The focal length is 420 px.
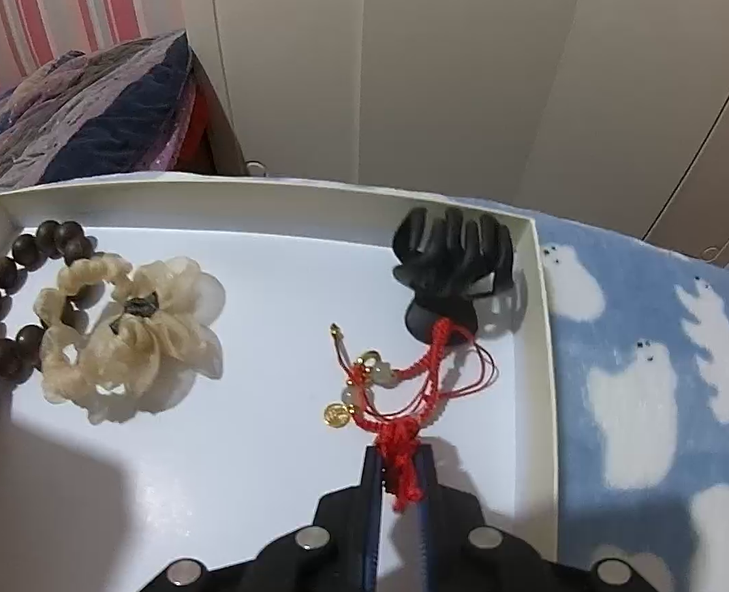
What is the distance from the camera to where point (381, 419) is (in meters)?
0.15

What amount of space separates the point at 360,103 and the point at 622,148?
2.022ft

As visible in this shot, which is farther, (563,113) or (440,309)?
(563,113)

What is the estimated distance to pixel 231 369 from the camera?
0.17 meters

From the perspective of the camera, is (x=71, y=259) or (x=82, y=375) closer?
(x=82, y=375)

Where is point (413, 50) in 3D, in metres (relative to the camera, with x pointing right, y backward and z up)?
(0.089, -0.756, 0.512)

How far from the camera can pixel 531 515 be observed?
0.12 metres

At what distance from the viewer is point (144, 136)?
70.6cm

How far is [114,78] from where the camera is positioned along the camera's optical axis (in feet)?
2.75

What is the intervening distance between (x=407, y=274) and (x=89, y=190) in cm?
17.8

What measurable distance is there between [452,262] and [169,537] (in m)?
0.15

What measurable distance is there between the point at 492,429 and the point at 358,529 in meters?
0.09

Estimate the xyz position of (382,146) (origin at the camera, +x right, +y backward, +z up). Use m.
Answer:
(0.039, -0.969, 0.362)

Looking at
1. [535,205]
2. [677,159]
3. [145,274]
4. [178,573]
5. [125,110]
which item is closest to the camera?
[178,573]

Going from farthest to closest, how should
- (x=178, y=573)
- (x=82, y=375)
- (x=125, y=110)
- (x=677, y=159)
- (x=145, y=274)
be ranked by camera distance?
(x=677, y=159) → (x=125, y=110) → (x=145, y=274) → (x=82, y=375) → (x=178, y=573)

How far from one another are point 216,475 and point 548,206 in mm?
1068

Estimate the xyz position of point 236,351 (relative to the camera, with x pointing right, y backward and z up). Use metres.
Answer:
(-0.054, -0.170, -0.022)

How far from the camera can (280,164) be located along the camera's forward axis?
1050 mm

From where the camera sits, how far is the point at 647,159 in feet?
2.63

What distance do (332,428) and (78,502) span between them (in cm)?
11.7

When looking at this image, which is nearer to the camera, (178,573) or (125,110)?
(178,573)

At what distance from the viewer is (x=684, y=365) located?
0.550ft

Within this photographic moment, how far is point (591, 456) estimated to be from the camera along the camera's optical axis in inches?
5.76
